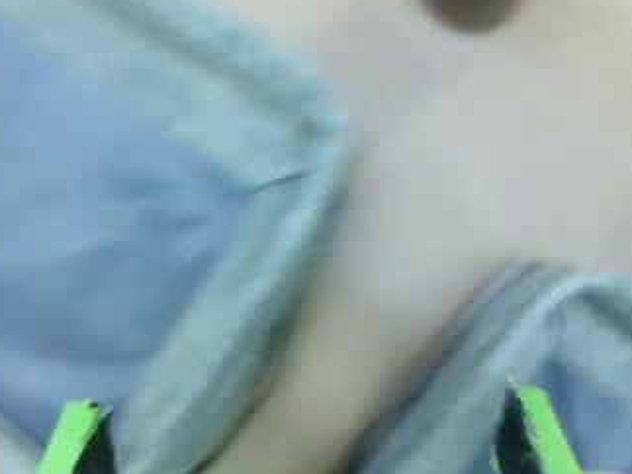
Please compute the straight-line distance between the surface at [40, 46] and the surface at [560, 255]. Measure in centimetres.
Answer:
26.1
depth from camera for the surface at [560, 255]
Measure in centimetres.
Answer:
31.1
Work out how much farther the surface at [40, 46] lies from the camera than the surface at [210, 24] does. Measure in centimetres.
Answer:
8.0
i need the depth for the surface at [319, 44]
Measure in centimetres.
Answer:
31.7
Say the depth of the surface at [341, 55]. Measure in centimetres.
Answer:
31.6
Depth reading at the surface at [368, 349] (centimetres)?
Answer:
31.1
